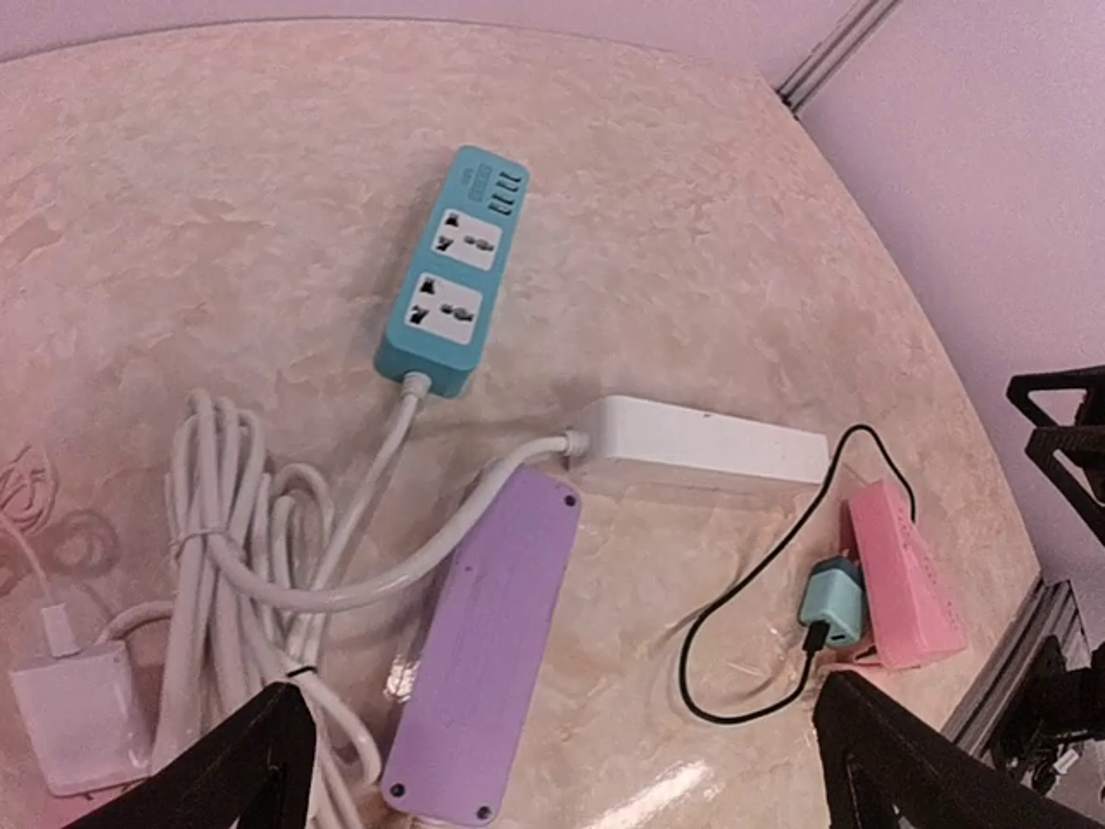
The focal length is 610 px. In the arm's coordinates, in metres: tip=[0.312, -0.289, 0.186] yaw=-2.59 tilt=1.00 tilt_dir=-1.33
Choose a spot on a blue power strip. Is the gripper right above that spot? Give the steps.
Blue power strip: at (435, 335)
Where the gripper would land: (401, 707)
Offset right in the picture ~ 0.005 m
Offset up in the picture ~ 0.168 m
Picture right, in the arm's axes = (cos(yaw), sin(yaw)) = (cos(-2.59), sin(-2.59)) = (-0.852, -0.524)
Picture up, in the arm's axes = (-sin(yaw), cos(yaw)) = (0.524, -0.852)
Move = offset right * picture right + offset up * picture up = 0.005 * (-0.852, -0.524) + 0.168 * (0.524, -0.852) = (0.084, -0.146) m
Goal = tip + move = (0.312, -0.289) + (0.084, -0.146) = (0.396, -0.435) m
Length of the move = sqrt(0.084**2 + (-0.146)**2) = 0.168 m
Lined up (within 0.02 m)? 0.168 >= 0.02, so no
